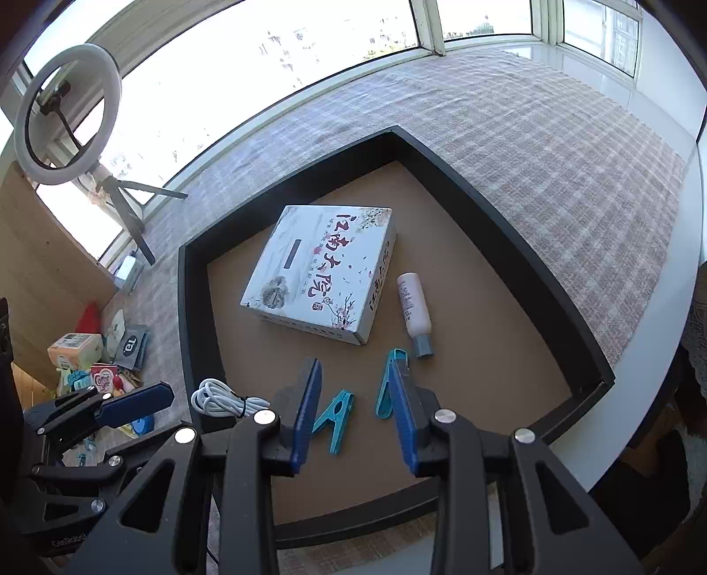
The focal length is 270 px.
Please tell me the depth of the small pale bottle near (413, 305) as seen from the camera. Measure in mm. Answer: 215
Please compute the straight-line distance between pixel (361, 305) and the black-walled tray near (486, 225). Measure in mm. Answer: 128
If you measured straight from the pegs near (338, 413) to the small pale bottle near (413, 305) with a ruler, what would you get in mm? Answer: 105
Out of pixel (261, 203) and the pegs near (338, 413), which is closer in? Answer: pegs near (338, 413)
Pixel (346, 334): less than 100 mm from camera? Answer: no
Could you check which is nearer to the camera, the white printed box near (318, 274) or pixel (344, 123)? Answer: white printed box near (318, 274)
